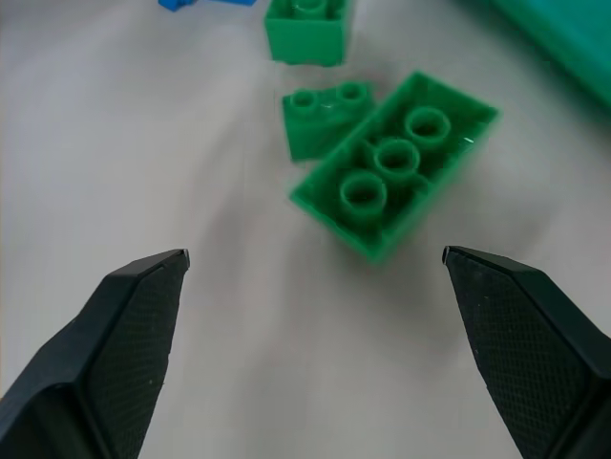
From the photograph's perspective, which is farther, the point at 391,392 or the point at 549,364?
the point at 391,392

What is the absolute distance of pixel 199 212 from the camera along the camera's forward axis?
0.443 ft

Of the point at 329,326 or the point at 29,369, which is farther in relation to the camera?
the point at 329,326

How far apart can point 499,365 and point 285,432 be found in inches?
2.22

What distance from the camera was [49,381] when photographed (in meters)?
0.054

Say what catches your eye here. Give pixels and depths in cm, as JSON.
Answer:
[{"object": "larger green block", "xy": [393, 179], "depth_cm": 10.8}]

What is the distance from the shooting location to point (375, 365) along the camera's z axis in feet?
0.335

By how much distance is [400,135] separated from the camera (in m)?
0.122

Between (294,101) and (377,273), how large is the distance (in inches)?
2.53

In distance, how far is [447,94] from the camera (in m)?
0.121

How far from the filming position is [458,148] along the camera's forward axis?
0.115 m

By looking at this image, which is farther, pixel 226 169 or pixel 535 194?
pixel 226 169

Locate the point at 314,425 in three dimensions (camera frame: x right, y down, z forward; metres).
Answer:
(0.004, 0.052, 0.100)

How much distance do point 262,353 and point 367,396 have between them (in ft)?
0.104

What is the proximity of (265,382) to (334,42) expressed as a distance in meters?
0.126

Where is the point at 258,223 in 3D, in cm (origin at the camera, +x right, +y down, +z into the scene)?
(-1.5, -0.2, 13.0)

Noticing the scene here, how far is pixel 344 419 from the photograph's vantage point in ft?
0.324

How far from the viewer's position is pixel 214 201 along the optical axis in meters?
0.136
